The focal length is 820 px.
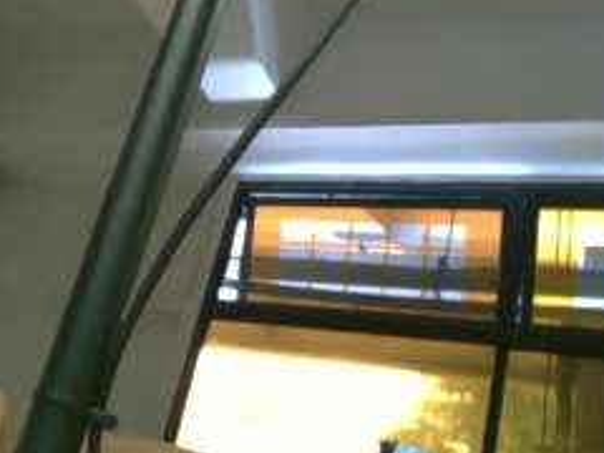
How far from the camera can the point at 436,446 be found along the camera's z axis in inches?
114.76

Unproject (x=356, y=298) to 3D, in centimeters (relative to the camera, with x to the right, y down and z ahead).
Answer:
(21.3, 28.6, 328.1)

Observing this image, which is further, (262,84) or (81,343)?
(262,84)

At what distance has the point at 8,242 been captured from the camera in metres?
3.915

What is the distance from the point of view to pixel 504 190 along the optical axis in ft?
10.653

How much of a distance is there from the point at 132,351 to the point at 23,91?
1360mm

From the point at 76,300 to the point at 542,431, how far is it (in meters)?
2.819

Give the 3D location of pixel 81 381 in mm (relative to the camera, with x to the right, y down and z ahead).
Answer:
(-67, 47, 245)

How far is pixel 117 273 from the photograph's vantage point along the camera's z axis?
0.262m

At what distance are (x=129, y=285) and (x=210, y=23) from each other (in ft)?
0.355

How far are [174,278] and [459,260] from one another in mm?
1206

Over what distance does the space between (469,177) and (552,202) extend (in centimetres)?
32.7

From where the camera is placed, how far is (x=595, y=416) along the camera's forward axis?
2.811 m

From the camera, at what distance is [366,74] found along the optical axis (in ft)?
10.084

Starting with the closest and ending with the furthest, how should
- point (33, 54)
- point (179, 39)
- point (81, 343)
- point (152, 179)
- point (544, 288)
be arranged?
point (81, 343), point (152, 179), point (179, 39), point (544, 288), point (33, 54)

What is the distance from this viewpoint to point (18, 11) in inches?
146.83

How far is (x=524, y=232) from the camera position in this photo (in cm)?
314.9

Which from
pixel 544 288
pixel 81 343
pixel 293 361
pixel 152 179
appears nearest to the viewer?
pixel 81 343

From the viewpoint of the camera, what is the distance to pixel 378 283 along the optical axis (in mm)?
3274

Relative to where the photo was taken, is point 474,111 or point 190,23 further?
point 474,111

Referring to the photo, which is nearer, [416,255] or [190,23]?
[190,23]

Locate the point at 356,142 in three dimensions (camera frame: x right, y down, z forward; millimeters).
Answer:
(206, -327, 3177)

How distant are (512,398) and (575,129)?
0.963 meters
